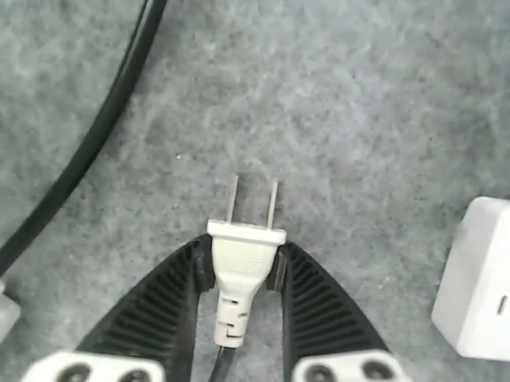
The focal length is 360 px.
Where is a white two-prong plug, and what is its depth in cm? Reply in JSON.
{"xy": [240, 271], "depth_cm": 11.2}
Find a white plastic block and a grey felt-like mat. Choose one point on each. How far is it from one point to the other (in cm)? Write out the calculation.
White plastic block: pixel (474, 278), depth ≈ 11.0 cm
Grey felt-like mat: pixel (382, 95), depth ≈ 10.3 cm
Gap in the image plane ≈ 6.2 cm
Depth gap = 11.0 - 10.3 = 0.7 cm
Total distance = sqrt(gap in the image plane^2 + depth gap^2) = sqrt(6.2^2 + 0.7^2) = 6.2 cm
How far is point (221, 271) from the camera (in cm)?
11.1
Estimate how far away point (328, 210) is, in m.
0.11
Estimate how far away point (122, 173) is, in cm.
10.6
